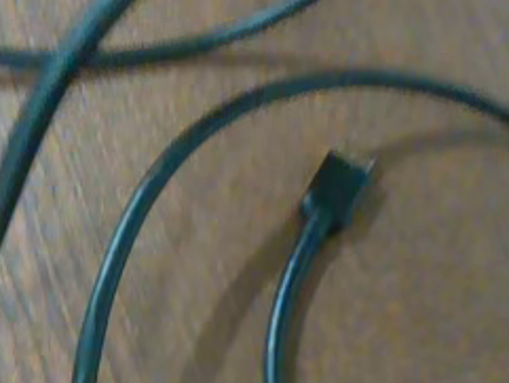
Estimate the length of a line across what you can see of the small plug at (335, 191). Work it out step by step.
Real size ≈ 2.0 cm
Endpoints: (322, 218), (351, 161)
Size in the image = √((351 - 322)² + (218 - 161)²) = 64 px
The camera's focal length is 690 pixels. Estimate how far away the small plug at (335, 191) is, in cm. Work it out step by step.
Depth = focal length · real size / size in the image = 690 · 2.0 / 64 = 21.6 cm
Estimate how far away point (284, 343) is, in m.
0.196
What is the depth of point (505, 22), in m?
0.258
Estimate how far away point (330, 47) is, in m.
0.239
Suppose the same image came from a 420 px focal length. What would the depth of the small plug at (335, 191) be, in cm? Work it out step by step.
Depth = focal length · real size / size in the image = 420 · 2.0 / 64 = 13.1 cm
